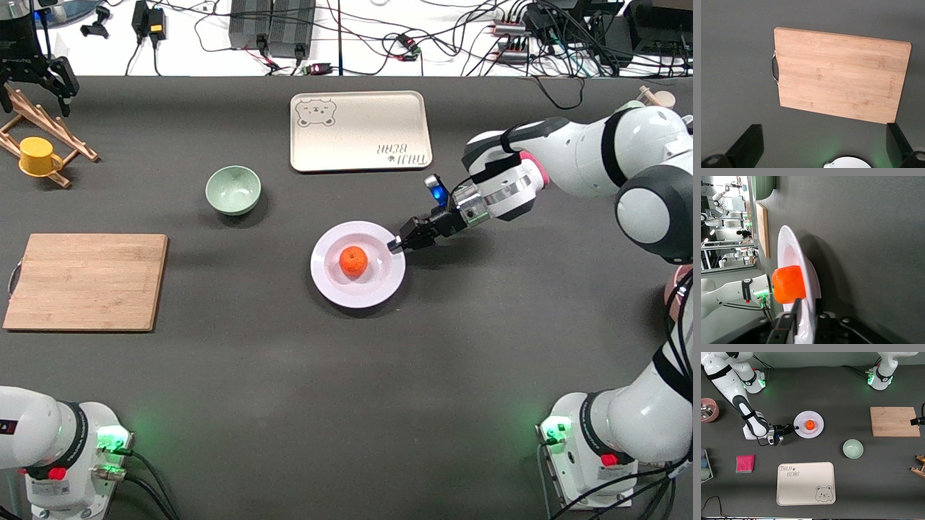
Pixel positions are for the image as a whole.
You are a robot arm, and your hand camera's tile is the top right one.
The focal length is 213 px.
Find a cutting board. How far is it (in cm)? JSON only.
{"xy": [841, 83], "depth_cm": 55.1}
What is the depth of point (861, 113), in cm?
57.8
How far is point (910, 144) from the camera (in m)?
0.606
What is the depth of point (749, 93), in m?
0.639
